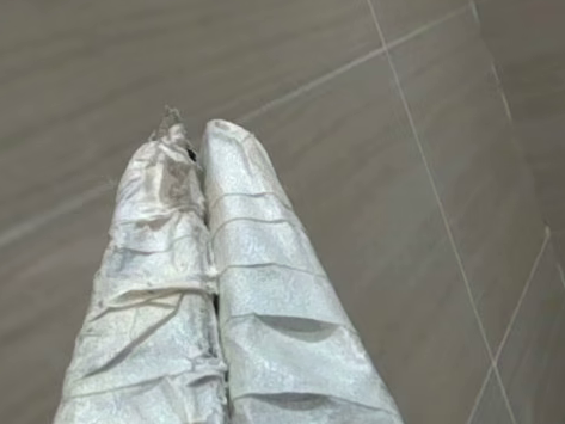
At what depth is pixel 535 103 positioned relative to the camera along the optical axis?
40.26 inches

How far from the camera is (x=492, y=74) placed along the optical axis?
1.011m

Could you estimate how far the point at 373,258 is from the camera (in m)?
0.589

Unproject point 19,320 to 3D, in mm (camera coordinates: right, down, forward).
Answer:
(-98, 41, 277)

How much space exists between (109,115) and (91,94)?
14 millimetres

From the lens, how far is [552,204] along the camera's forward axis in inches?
41.60

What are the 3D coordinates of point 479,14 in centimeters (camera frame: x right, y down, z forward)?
(23.2, -24.1, 101.0)

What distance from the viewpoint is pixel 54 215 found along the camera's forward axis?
30.4cm

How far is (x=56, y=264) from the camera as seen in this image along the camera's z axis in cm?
30.0

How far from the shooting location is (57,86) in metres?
0.318

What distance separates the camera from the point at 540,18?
3.243ft

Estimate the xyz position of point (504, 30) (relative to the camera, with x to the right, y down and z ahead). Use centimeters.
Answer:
(26.0, -22.0, 100.7)

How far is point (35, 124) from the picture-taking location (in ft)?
0.992
